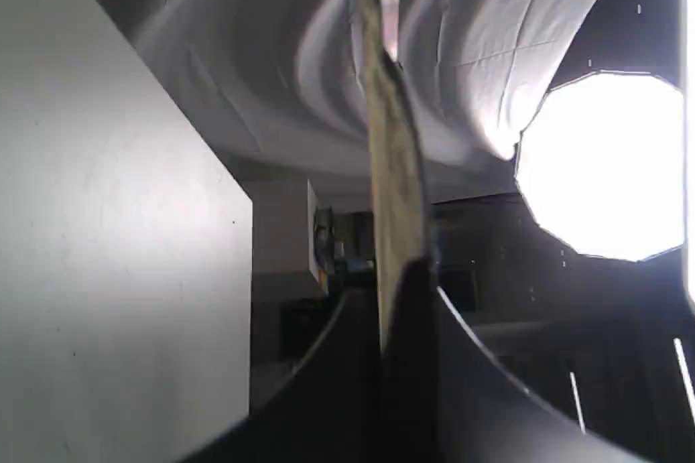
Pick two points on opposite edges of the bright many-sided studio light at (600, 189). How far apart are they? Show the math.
Physical size ~ 84.0 cm
Edges: (600, 72), (600, 256)
Size in pixels = 256 - 72 = 184 px
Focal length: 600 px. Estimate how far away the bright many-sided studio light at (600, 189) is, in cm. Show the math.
Distance = focal length * physical size / size in pixels = 600 * 84.0 / 184 = 273.9 cm
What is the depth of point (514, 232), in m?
6.433
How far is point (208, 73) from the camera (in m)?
1.933
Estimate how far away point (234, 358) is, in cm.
76.6
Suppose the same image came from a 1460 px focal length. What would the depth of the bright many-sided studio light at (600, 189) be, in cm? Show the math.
Distance = focal length * physical size / size in pixels = 1460 * 84.0 / 184 = 666.5 cm
